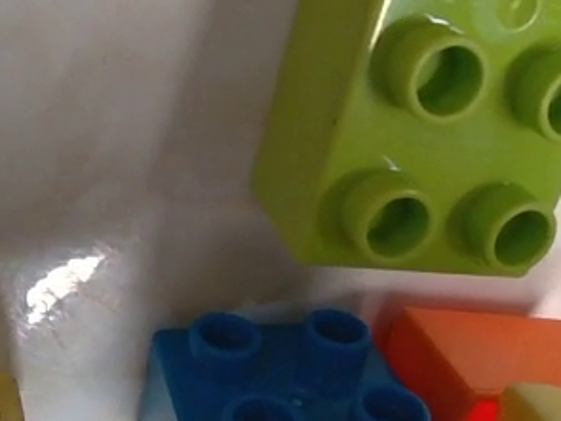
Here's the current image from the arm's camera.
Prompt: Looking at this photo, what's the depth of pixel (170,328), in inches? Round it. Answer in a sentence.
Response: The depth of pixel (170,328) is 4in.

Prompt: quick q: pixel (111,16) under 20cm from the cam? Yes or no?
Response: Yes

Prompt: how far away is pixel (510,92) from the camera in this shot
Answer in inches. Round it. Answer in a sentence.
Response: In camera coordinates, pixel (510,92) has a depth of 3in.

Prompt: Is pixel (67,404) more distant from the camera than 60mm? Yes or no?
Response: Yes

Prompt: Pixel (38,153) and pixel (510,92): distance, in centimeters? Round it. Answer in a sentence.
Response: Going straight from pixel (38,153) to pixel (510,92) covers 5cm.

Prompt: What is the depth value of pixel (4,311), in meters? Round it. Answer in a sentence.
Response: In this image, the depth of pixel (4,311) is roughly 0.09m.

